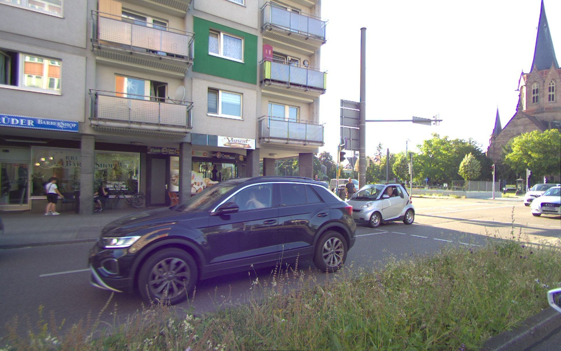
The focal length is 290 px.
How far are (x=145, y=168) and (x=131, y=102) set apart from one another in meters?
4.53

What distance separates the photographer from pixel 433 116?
2330 centimetres

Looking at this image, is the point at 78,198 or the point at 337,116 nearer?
the point at 78,198

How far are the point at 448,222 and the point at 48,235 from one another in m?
12.7

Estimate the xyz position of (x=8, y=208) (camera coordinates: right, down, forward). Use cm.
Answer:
(-494, 54, 519)

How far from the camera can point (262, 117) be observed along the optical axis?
1585cm

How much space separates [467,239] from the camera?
743cm

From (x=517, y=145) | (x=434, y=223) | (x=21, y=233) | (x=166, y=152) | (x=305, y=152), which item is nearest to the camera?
(x=21, y=233)

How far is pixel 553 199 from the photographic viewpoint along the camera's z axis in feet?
43.0

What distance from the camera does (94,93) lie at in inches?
430

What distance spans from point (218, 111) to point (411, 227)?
9.98 m

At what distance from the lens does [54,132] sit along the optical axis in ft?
38.7

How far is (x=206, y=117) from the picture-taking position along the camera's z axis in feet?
45.0

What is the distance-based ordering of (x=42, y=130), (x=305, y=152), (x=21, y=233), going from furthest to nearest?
(x=305, y=152), (x=42, y=130), (x=21, y=233)

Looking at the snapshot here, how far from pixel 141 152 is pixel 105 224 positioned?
6.45 meters

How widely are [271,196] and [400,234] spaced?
5160mm

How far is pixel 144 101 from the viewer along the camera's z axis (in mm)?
11766

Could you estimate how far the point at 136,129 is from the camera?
38.7 feet

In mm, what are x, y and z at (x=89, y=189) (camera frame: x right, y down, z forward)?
(-7691, 440, 11432)

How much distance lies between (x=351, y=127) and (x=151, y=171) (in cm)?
1287

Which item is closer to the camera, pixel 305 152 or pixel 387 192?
pixel 387 192

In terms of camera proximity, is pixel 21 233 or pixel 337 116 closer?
pixel 21 233

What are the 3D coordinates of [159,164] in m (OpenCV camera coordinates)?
(-6.55, -0.66, 15.36)
